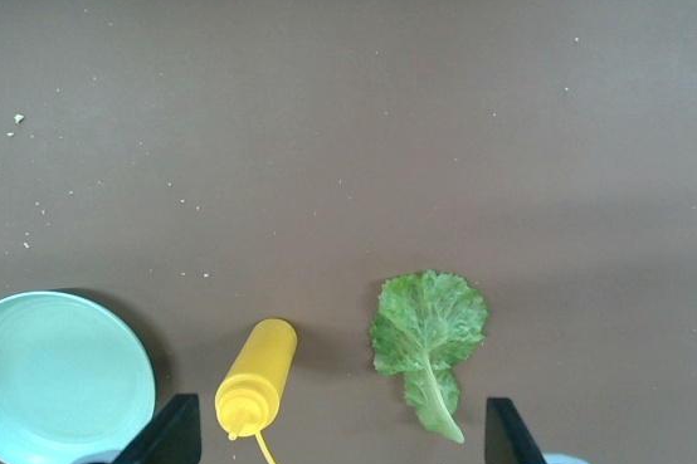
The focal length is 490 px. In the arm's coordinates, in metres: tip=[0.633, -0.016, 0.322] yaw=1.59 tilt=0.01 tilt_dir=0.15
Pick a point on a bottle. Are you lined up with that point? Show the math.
Bottle: pixel (252, 389)
Spot straight below the gripper: (364, 249)
Offset right in the picture ≈ -0.080 m
Offset up in the picture ≈ -0.078 m
Picture right, in the arm's axes = (cos(yaw), sin(yaw)) = (cos(1.59), sin(1.59)) = (-0.019, 1.000)
Picture up, in the arm's axes = (-sin(yaw), cos(yaw)) = (-1.000, -0.019)
Move = offset right × picture right + offset up × picture up = -0.080 × (-0.019, 1.000) + (-0.078) × (-1.000, -0.019) = (0.080, -0.079) m
New position = tip + move = (0.633, -0.016) + (0.080, -0.079) = (0.713, -0.095) m
Distance to move = √(0.080² + (-0.079)²) = 0.112 m
Lined up (within 0.02 m)? 0.112 ≥ 0.02, so no
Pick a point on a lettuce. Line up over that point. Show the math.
Lettuce: pixel (430, 317)
Spot straight below the gripper: (364, 249)
Offset right in the picture ≈ 0.065 m
Offset up in the picture ≈ -0.067 m
Picture right, in the arm's axes = (cos(yaw), sin(yaw)) = (cos(1.59), sin(1.59)) = (-0.019, 1.000)
Picture up, in the arm's axes = (-sin(yaw), cos(yaw)) = (-1.000, -0.019)
Move = offset right × picture right + offset up × picture up = 0.065 × (-0.019, 1.000) + (-0.067) × (-1.000, -0.019) = (0.066, 0.066) m
New position = tip + move = (0.633, -0.016) + (0.066, 0.066) = (0.699, 0.050) m
Distance to move = √(0.066² + 0.066²) = 0.093 m
Lined up before moving (within 0.02 m)? 0.093 ≥ 0.02, so no
